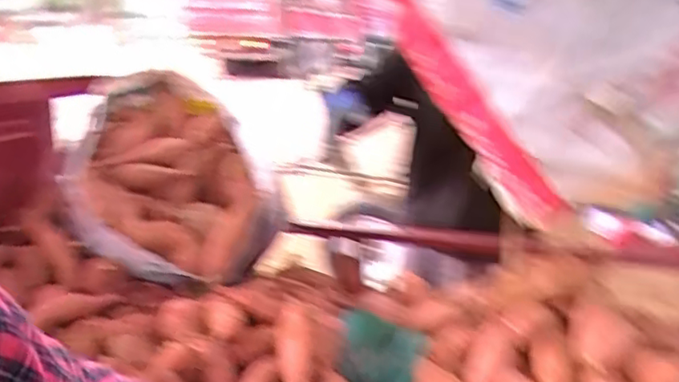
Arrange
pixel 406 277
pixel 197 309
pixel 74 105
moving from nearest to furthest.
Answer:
pixel 197 309
pixel 74 105
pixel 406 277

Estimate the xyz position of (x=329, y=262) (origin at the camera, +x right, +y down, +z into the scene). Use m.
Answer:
(-0.023, 0.153, 1.317)

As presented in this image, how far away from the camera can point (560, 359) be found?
0.795 meters

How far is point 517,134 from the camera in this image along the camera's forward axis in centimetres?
74.6

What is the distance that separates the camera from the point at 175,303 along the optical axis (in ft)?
2.781

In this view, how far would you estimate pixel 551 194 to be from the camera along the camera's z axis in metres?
0.729

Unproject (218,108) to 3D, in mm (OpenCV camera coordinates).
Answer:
(-215, -146, 1082)

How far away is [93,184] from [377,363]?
49.4 cm

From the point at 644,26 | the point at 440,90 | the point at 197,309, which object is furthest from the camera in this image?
the point at 197,309

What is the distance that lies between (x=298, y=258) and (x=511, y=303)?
552 millimetres

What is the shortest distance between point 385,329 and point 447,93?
0.339 metres

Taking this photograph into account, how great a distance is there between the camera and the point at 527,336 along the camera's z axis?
81.0 cm

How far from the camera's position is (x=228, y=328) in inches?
30.94

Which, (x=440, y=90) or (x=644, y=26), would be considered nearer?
(x=644, y=26)

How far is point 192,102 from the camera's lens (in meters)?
1.096

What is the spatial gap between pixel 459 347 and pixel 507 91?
385 millimetres

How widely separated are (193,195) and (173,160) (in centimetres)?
6.9

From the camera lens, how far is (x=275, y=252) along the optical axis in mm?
1325

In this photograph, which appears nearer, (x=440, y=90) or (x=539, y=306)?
(x=440, y=90)

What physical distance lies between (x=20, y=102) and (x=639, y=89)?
96.2 cm

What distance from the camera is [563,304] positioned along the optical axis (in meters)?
0.855

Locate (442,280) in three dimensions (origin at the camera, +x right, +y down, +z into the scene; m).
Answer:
(0.267, 0.233, 1.596)

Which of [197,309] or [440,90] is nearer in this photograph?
[440,90]
